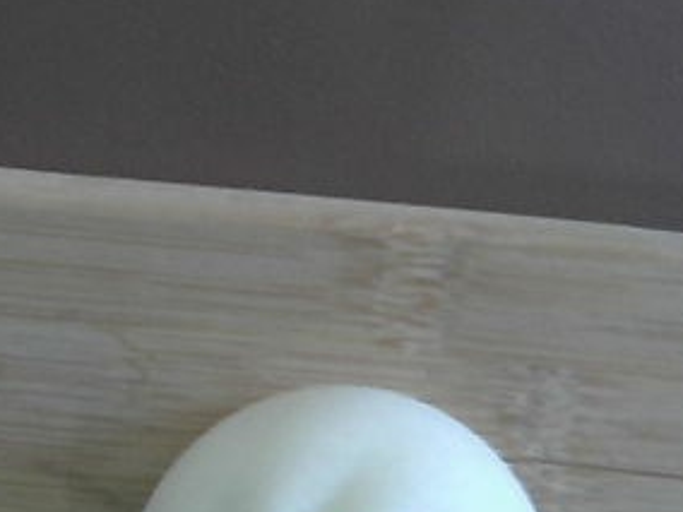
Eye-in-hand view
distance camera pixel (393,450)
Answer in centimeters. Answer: I'd say 14.5 cm.
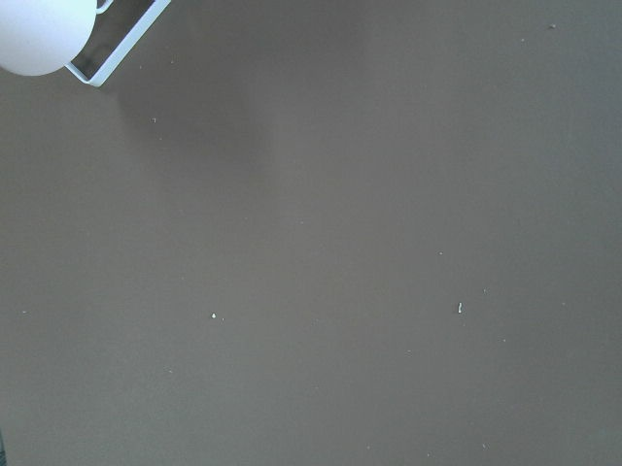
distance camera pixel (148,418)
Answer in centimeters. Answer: I'd say 36.3 cm.
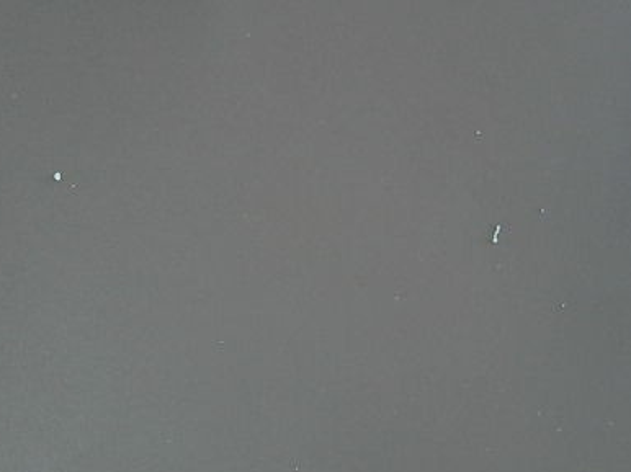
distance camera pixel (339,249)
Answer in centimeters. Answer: I'd say 32.3 cm.
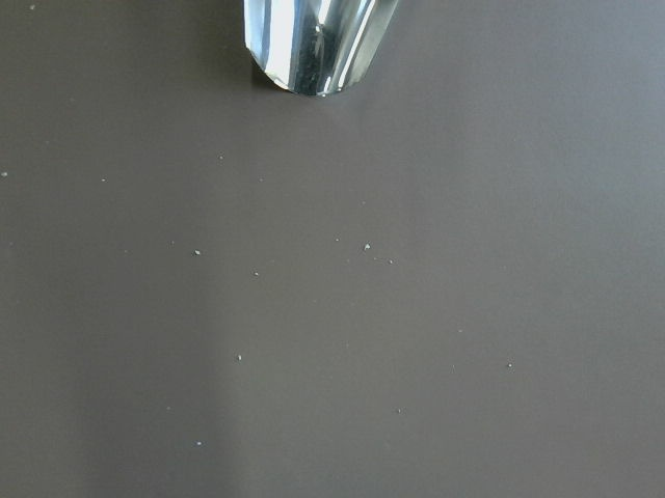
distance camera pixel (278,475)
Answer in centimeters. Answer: I'd say 30.4 cm.
